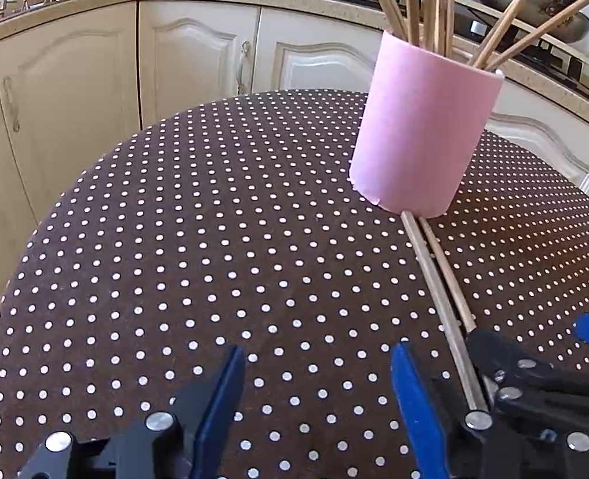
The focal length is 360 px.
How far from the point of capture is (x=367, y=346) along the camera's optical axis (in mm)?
157

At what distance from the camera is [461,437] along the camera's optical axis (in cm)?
6.7

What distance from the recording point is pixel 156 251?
0.183m

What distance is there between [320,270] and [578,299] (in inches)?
7.74

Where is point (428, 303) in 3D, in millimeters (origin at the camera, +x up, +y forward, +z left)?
(-34, 180, -72)

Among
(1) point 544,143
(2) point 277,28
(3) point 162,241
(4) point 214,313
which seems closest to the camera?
(4) point 214,313

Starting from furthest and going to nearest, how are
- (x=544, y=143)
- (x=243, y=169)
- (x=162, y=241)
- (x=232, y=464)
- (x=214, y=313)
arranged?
(x=544, y=143) > (x=243, y=169) > (x=162, y=241) > (x=214, y=313) > (x=232, y=464)

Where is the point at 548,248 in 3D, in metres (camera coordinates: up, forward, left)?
(-0.004, 0.239, -0.207)

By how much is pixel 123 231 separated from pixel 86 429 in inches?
4.52

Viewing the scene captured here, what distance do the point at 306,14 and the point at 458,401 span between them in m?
0.739

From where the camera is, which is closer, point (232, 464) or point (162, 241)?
point (232, 464)

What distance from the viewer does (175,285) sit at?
16.9 cm

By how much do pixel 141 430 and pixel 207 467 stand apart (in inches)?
0.68

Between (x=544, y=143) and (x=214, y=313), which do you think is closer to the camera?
(x=214, y=313)

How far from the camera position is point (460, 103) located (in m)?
0.177

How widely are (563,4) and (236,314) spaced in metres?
0.822

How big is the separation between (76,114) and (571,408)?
104.3 cm

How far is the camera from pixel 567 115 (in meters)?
0.484

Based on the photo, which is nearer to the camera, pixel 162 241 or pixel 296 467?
pixel 296 467

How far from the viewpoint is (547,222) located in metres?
0.268

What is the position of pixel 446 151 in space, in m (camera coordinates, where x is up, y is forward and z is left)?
(0.055, 0.201, -0.092)

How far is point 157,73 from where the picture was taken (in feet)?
2.932

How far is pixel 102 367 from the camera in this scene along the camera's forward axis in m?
0.131
